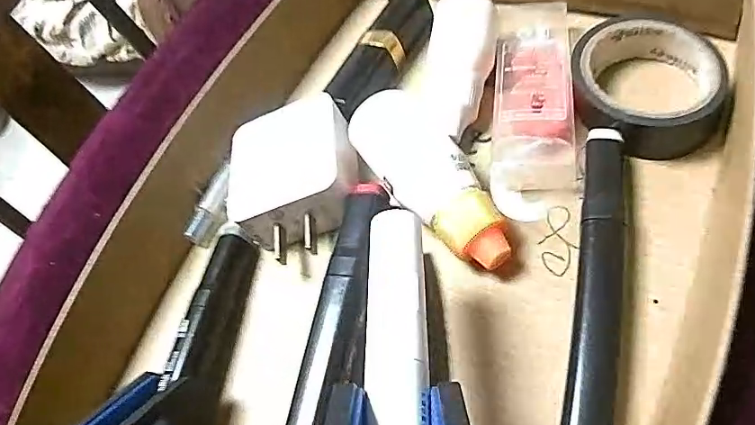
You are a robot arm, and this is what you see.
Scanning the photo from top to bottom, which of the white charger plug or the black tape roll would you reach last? the white charger plug
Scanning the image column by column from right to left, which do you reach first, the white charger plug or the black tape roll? the black tape roll
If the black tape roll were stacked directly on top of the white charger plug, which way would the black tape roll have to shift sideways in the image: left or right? left
